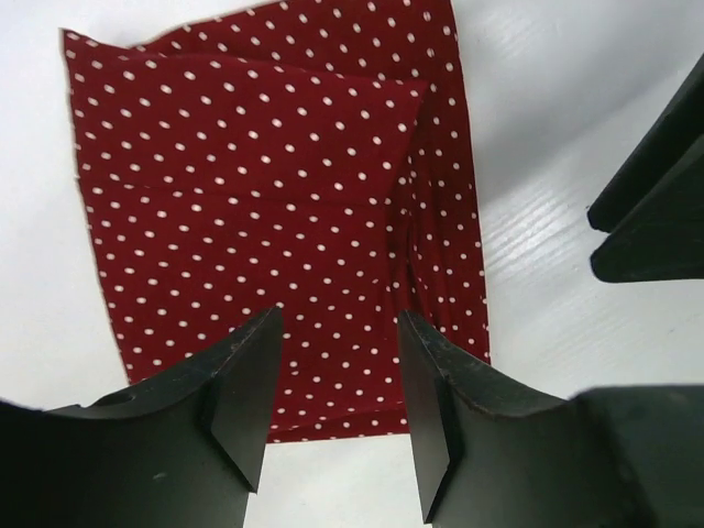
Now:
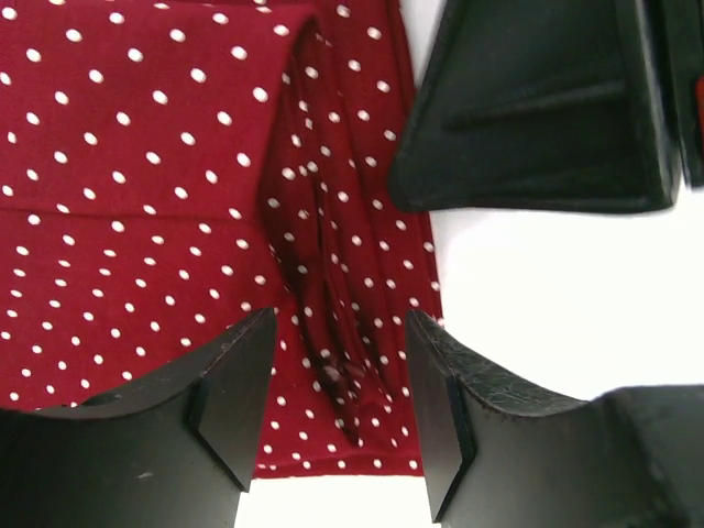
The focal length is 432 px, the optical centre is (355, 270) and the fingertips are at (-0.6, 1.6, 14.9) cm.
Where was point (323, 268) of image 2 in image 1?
[407, 254]
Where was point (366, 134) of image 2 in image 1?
[440, 166]
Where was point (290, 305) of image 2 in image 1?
[386, 277]
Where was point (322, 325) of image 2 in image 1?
[405, 295]
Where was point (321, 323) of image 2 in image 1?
[404, 294]
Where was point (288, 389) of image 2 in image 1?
[381, 342]
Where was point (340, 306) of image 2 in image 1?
[418, 282]
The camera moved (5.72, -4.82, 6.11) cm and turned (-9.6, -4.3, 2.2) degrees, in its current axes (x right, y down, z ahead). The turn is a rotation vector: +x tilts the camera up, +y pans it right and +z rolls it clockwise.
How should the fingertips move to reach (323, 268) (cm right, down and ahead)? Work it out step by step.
Same point in image 1: (407, 254)
Lens distortion: small
With the camera's turn undone = (407, 254) rotated by (9.6, 4.3, -2.2) degrees = (440, 177)
Shift in x = 440 - 323 = 117 px
Pixels from centre = 440 - 355 = 85 px
Depth = (focal length * move right - pixels from centre * move ahead) / shift = (432 * 5.72 - 85 * 6.11) / 117 = (2471.04 - 519.35) / 117 = 1951.69 / 117 = 16.7 cm
Right of the camera = (x - centre x) * depth / focal length = (323 - 355) * 16.7 / 432 = -1.2 cm
Down from the camera = (y - centre y) * depth / focal length = (268 - 270) * 16.7 / 432 = -0.1 cm
Offset = (right, down, depth) - fingertips = (-1.2, -0.1, 16.7) - (-0.6, 1.6, 14.9) = (-0.6, -1.7, 1.8) cm
Is that point where the fingertips would close? no
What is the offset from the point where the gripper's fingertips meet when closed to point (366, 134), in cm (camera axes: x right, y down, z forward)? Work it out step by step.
Same point in image 1: (440, 166)
Lens distortion: small
With the camera's turn undone = (440, 166) rotated by (9.6, 4.3, -2.2) degrees = (475, 78)
Shift in x = 475 - 366 = 109 px
Pixels from centre = 475 - 355 = 120 px
Depth = (focal length * move right - pixels from centre * move ahead) / shift = (432 * 5.72 - 120 * 6.11) / 109 = (2471.04 - 733.2) / 109 = 1737.84 / 109 = 15.9 cm
Right of the camera = (x - centre x) * depth / focal length = (366 - 355) * 15.9 / 432 = 0.4 cm
Down from the camera = (y - centre y) * depth / focal length = (134 - 270) * 15.9 / 432 = -5.0 cm
Offset = (right, down, depth) - fingertips = (0.4, -5.0, 15.9) - (-0.6, 1.6, 14.9) = (1.0, -6.6, 1.0) cm
Is that point where the fingertips would close? no
